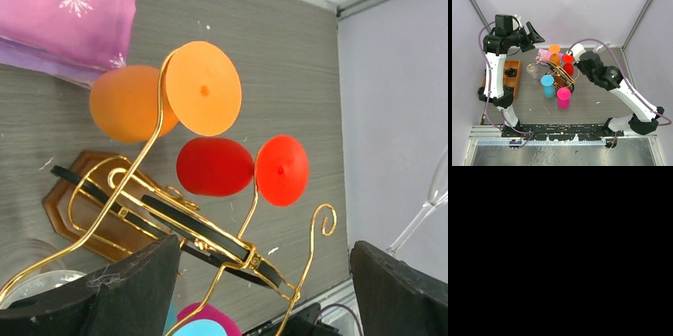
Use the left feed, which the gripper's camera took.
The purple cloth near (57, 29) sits 444 millimetres from the gripper's fingertips.
